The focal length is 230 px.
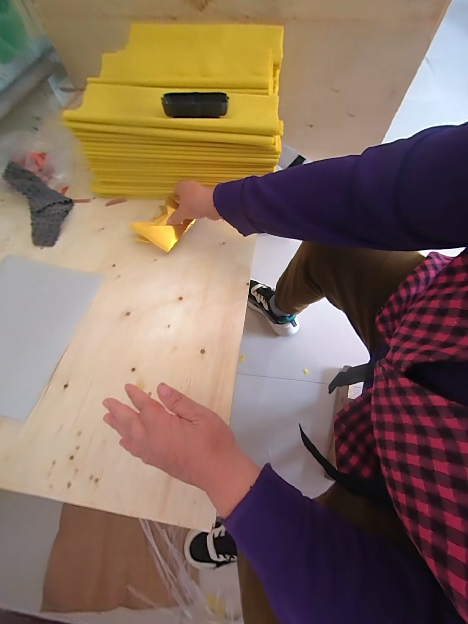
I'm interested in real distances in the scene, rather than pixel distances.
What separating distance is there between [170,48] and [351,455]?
84.0 cm

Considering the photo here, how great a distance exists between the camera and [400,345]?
23.9 centimetres

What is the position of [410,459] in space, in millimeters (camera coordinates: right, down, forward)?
(150, 126, 199)

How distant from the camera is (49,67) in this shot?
2.380 feet

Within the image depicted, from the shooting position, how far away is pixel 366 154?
255 mm

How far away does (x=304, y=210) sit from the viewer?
0.291 metres

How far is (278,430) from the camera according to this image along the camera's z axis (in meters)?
0.693

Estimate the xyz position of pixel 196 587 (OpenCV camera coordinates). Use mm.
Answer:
(-86, 641, 546)

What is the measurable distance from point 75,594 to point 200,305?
2.470 ft

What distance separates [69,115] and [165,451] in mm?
554

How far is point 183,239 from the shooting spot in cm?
45.8

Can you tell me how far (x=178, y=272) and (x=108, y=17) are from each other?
809 mm

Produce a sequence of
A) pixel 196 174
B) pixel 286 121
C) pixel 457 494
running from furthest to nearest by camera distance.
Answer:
1. pixel 286 121
2. pixel 196 174
3. pixel 457 494

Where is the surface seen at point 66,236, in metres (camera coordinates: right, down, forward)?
(-0.342, -0.153, 0.477)

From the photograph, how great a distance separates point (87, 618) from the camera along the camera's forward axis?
0.546 meters

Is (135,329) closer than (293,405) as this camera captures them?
Yes

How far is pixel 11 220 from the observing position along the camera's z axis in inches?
19.79

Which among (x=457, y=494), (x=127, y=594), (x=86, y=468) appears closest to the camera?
(x=457, y=494)

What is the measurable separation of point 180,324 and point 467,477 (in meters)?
0.348

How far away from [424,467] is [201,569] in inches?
25.30

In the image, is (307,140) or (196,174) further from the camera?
(307,140)

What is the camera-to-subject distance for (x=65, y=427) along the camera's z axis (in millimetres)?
328

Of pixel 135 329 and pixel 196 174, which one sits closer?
pixel 135 329
